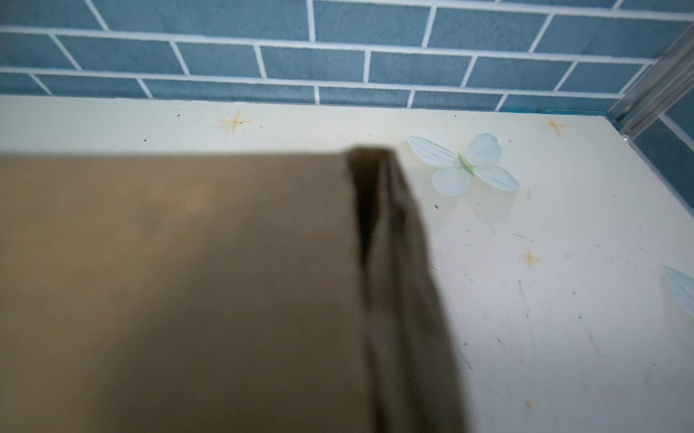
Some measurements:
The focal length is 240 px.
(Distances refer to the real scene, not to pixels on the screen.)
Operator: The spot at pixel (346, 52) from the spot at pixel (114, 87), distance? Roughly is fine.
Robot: About 296 mm.
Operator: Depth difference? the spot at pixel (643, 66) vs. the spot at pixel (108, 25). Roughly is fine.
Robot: About 42 mm.
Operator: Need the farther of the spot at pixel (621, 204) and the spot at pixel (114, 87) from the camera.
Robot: The spot at pixel (114, 87).
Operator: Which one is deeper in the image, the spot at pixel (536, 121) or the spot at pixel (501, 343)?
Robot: The spot at pixel (536, 121).
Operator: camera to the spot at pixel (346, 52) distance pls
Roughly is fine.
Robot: About 281 mm.
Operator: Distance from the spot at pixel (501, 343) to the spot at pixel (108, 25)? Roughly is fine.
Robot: About 462 mm.
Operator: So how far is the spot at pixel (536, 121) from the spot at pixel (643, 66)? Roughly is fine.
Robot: About 141 mm.
